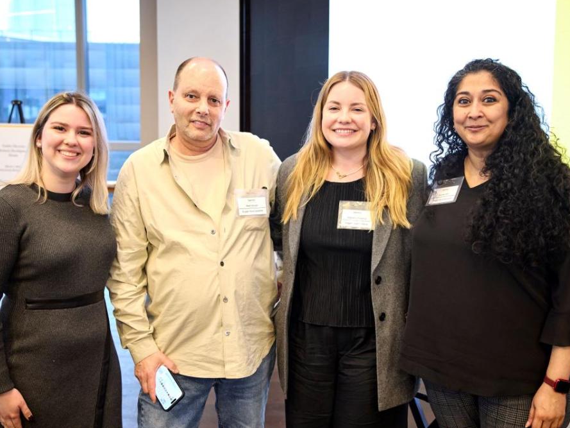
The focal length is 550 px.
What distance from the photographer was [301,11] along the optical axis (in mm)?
4625

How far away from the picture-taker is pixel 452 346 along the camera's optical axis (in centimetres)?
153

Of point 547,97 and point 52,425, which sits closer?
point 52,425

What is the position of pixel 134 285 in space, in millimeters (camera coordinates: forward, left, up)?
(1708, 471, -222)

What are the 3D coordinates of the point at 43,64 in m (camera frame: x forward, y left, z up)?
(9.23, 4.07, 2.51)

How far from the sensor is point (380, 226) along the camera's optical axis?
1.67m

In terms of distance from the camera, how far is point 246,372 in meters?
1.73

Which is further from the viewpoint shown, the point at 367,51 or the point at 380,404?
the point at 367,51

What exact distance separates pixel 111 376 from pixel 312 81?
335 cm

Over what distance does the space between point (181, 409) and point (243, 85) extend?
399cm

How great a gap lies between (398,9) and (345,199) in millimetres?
2178

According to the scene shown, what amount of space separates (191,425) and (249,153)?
3.00 ft

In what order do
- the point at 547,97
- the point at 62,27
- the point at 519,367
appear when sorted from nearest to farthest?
the point at 519,367 → the point at 547,97 → the point at 62,27

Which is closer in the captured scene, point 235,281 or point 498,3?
point 235,281

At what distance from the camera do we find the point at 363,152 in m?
1.80

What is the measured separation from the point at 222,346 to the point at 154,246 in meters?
0.38

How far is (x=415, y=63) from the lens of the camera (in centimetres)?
330

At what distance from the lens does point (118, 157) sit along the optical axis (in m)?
9.53

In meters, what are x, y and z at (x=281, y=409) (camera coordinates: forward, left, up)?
(3.27, 0.02, -1.17)

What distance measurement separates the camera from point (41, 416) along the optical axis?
5.36 feet

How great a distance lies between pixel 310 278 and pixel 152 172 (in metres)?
0.60

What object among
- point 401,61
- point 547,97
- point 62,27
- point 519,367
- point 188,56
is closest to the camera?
point 519,367

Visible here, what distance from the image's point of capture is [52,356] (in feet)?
5.30
